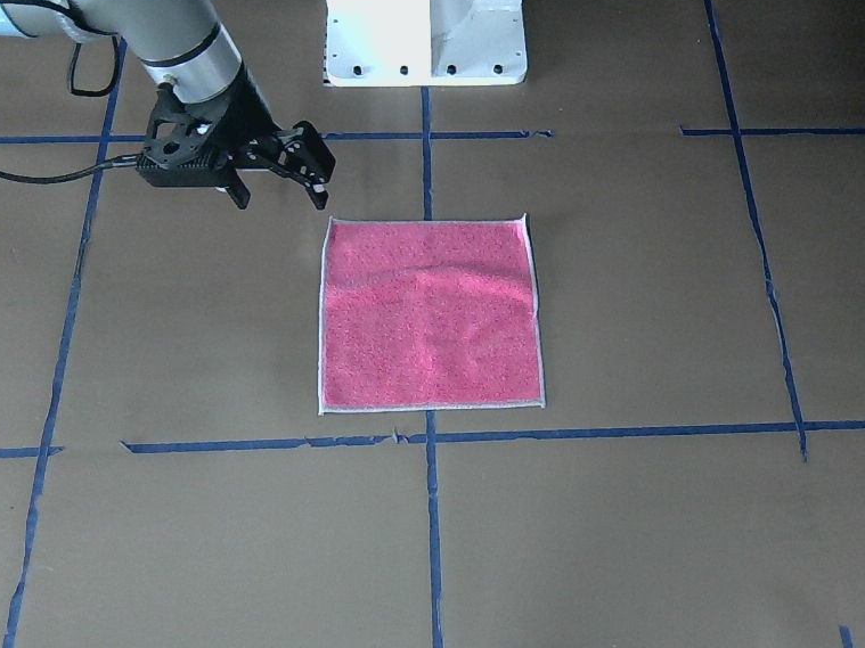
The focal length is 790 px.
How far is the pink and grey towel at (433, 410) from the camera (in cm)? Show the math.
Real size ≈ 24.3 cm
Opposite edges: (320, 415), (546, 405)
Size in pixels = √((546 − 320)² + (415 − 405)²) = 226 px
Distance from the camera = focal length × real size / size in pixels = 790 × 24.3 / 226 = 84.9 cm
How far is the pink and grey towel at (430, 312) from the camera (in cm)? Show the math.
Real size ≈ 24.6 cm
Opposite edges: (321, 316), (538, 308)
Size in pixels = √((538 − 321)² + (316 − 308)²) = 217 px
Distance from the camera = focal length × real size / size in pixels = 790 × 24.6 / 217 = 89.6 cm
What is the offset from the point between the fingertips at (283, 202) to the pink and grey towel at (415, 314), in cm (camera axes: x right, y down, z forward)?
13.7, 11.9, 4.6
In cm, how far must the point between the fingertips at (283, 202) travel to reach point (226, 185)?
6.1
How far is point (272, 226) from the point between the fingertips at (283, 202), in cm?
9.9
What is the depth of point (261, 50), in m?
1.041
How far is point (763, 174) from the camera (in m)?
1.000
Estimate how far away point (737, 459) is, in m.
0.841
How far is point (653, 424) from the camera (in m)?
0.851
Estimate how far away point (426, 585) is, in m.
0.772
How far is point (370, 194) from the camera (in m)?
0.960
